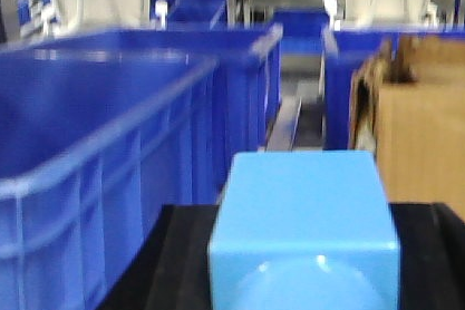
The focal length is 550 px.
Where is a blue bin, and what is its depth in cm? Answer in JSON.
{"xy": [25, 241], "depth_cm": 22.9}
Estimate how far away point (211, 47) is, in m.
1.051
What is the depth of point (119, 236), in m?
0.326
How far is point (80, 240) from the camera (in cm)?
27.7
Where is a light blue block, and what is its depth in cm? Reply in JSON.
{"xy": [304, 246], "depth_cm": 8.5}
